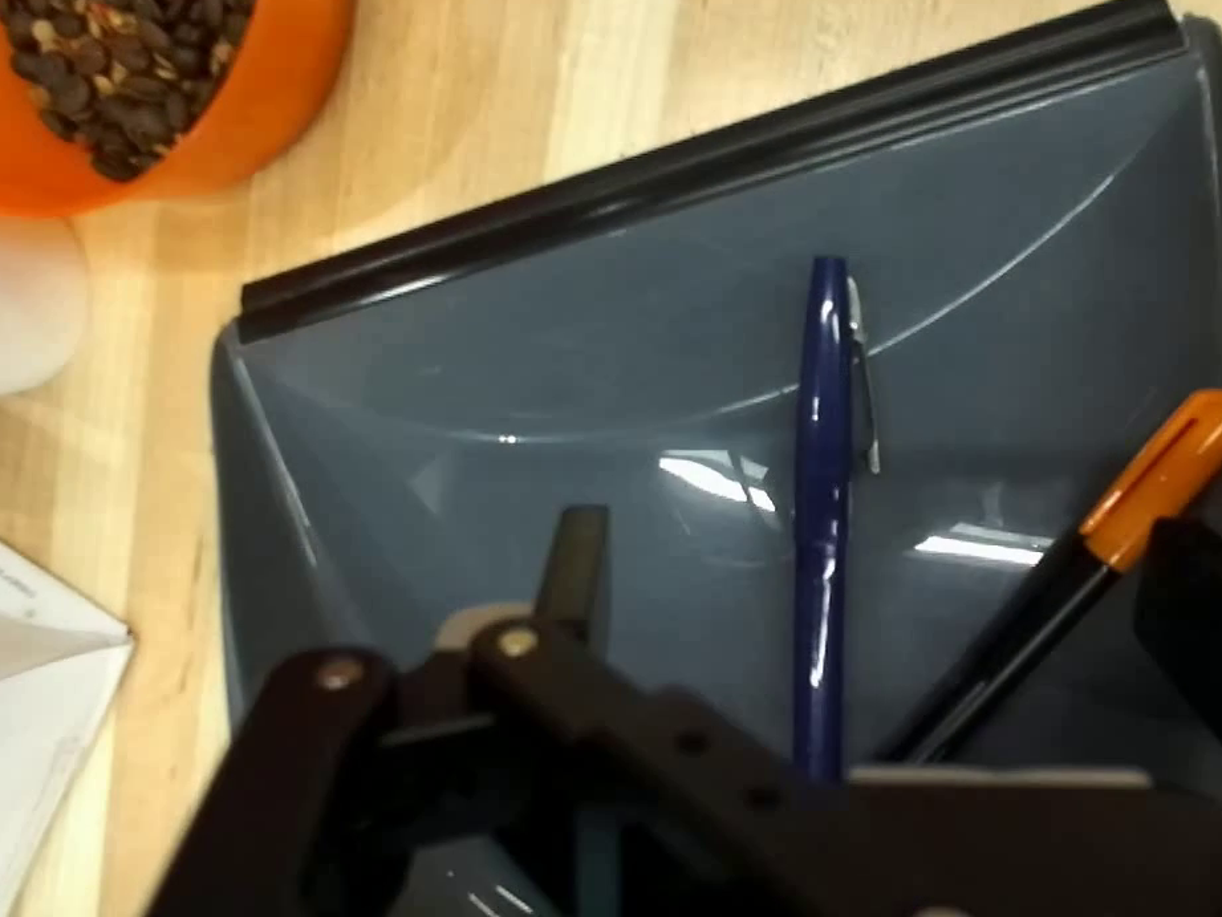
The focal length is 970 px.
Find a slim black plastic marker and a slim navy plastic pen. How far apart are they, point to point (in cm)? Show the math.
Slim black plastic marker: at (1060, 603), depth ≈ 20.7 cm
Slim navy plastic pen: at (823, 453), depth ≈ 21.2 cm
Offset in the image plane ≈ 5.9 cm
Depth offset = 21.2 − 20.7 = 0.5 cm
Distance = √(offset in the image plane² + depth offset²) = √(5.9² + 0.5²) = 5.9 cm
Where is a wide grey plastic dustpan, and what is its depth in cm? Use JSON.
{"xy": [595, 358], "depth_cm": 23.0}
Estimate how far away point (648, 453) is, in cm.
22.9
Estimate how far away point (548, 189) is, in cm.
23.4
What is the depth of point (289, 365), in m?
0.247
